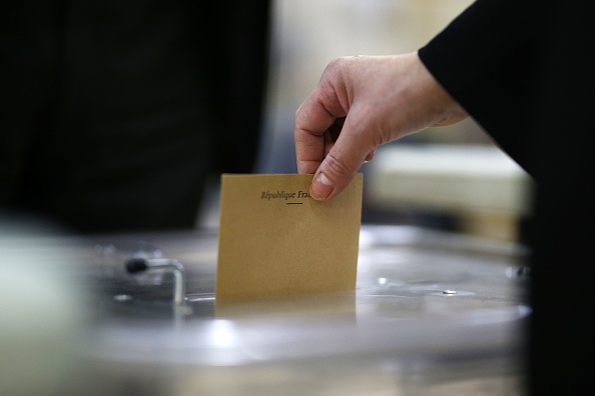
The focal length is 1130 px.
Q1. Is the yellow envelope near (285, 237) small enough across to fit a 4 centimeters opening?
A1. no

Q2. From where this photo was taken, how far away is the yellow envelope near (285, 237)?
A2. 72.2 centimeters

